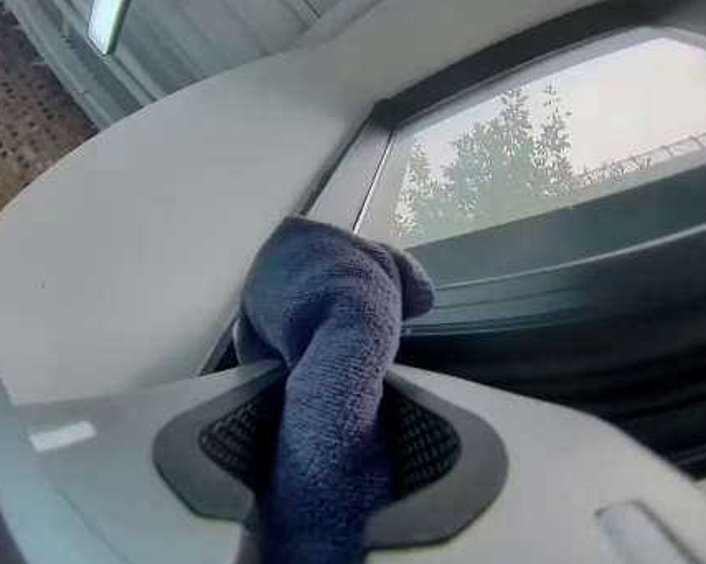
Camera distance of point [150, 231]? 22.6 centimetres.
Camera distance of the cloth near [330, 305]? 9.5 centimetres.
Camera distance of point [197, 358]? 25.9 centimetres.
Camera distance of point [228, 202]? 31.1 centimetres.
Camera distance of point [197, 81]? 104.0 centimetres.
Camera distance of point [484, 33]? 48.3 centimetres.
